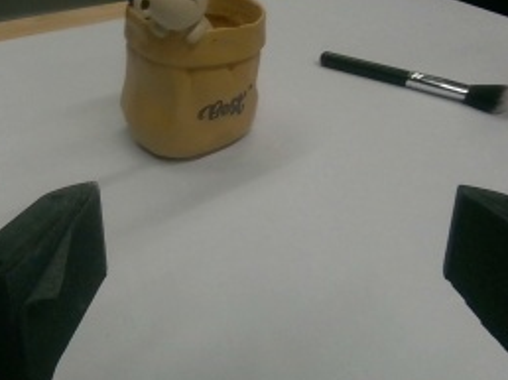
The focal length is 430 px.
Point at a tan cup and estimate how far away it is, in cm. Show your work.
Position in the image: (190, 95)
Opposite edges: (127, 71), (257, 75)
Size in the image = √((257 − 127)² + (75 − 71)²) = 130 px
Physical size ≈ 7.3 cm
Depth = focal length × physical size / size in the image = 430 × 7.3 / 130 = 24.1 cm
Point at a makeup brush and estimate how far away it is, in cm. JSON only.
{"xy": [491, 99], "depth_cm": 32.2}
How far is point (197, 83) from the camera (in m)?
0.22
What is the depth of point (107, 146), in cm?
26.0
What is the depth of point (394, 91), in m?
0.34
